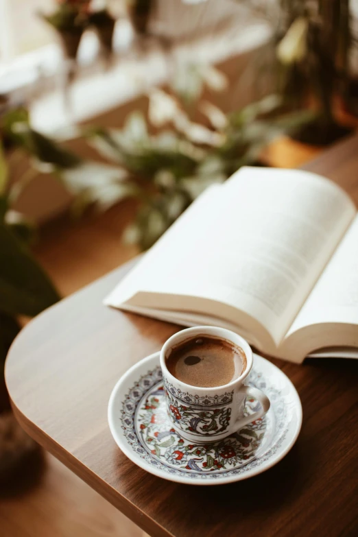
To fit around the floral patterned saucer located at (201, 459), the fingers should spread 0.113 m.
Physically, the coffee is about 0.048 m in length.
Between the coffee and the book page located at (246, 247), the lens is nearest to the coffee.
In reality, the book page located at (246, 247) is 0.120 m wide.
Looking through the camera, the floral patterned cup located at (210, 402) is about 0.499 m away.
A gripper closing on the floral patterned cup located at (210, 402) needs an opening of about 0.055 m.
